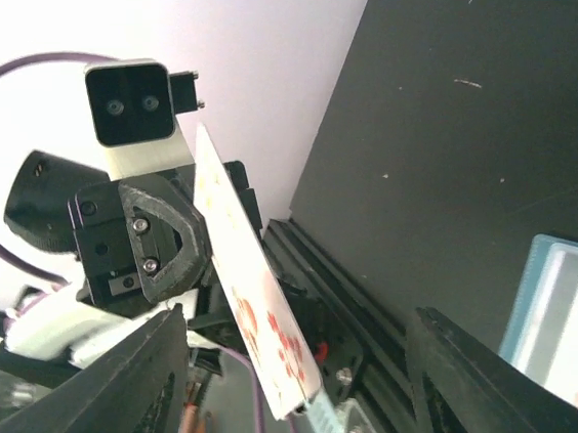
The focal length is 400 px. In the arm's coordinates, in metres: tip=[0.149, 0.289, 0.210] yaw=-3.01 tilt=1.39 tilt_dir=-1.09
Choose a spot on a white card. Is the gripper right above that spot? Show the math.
White card: pixel (280, 352)
Where the gripper would land: right of the picture
Error right in the picture ≈ -0.018 m
Error up in the picture ≈ 0.000 m
Picture right, in the arm's axes = (cos(yaw), sin(yaw)) = (cos(-3.01), sin(-3.01)) = (-0.991, -0.131)
Picture up, in the arm's axes = (-sin(yaw), cos(yaw)) = (0.131, -0.991)
Move = error right × picture right + error up × picture up = -0.018 × (-0.991, -0.131) + 0.000 × (0.131, -0.991) = (0.018, 0.002) m
Goal = tip + move = (0.149, 0.289) + (0.018, 0.002) = (0.167, 0.291) m
Distance to move = √(0.018² + 0.002²) = 0.018 m
Lined up (within 0.02 m)? 0.018 < 0.02, so yes
